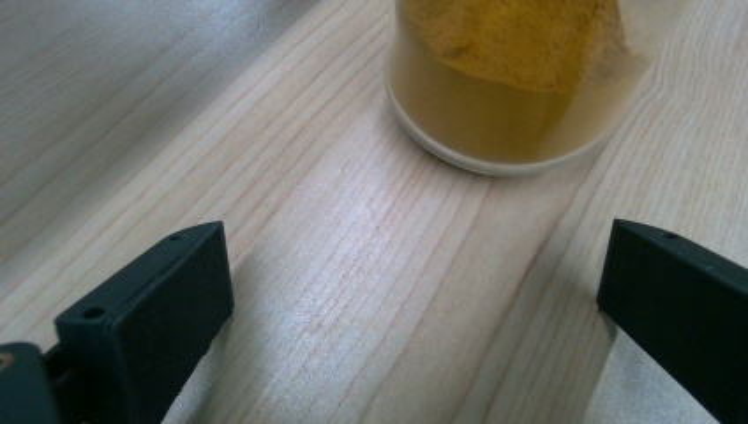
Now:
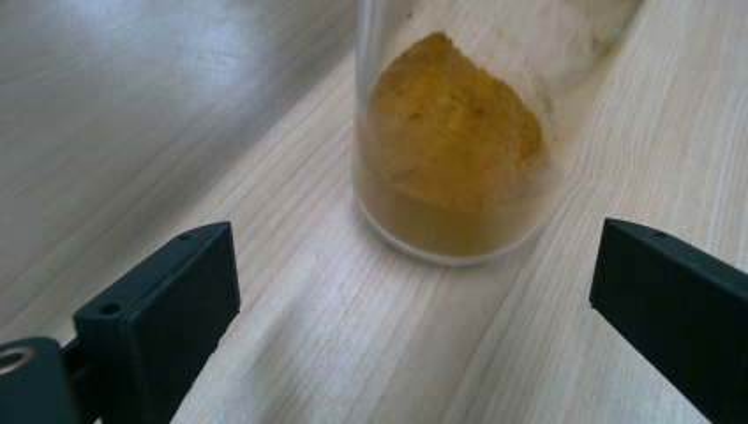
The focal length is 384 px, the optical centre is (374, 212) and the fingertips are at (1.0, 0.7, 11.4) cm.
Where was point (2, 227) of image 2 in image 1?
out of view
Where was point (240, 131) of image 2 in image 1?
[252, 33]
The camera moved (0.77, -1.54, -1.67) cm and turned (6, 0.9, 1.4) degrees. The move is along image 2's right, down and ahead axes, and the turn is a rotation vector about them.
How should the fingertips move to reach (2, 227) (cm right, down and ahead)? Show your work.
Match in image 1: out of view, so can't triangulate
Estimated depth ≈ 14.0 cm
Right of the camera = (x − centre x) × depth / focal length = (2 − 374) × 14.0 / 384 = -13.6 cm
Down from the camera = (y − centre y) × depth / focal length = (227 − 212) × 14.0 / 384 = 0.5 cm
Offset = (right, down, depth) − fingertips = (-13.6, 0.5, 14.0) − (1.0, 0.7, 11.4) = (-14.6, -0.2, 2.6) cm
Between the fingers? no
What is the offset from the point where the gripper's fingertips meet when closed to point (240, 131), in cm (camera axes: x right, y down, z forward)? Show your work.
Match in image 1: (252, 33)
Lens distortion: small
Without the rotation = (252, 33) rotated by (-6, -0.9, -1.4) degrees = (247, 82)
Shift in y = 82 − 131 = -49 px
Pixels from centre = 82 − 212 = -130 px
Depth = (focal length × move down − pixels from centre × move ahead) / shift = (384 × (-1.54) − (-130) × (-1.67)) / (-49) = (-591.36 − 217.1) / (-49) = -808.46 / (-49) = 16.5 cm
Right of the camera = (x − centre x) × depth / focal length = (240 − 374) × 16.5 / 384 = -5.8 cm
Down from the camera = (y − centre y) × depth / focal length = (131 − 212) × 16.5 / 384 = -3.5 cm
Offset = (right, down, depth) − fingertips = (-5.8, -3.5, 16.5) − (1.0, 0.7, 11.4) = (-6.8, -4.2, 5.1) cm
Between the fingers? no
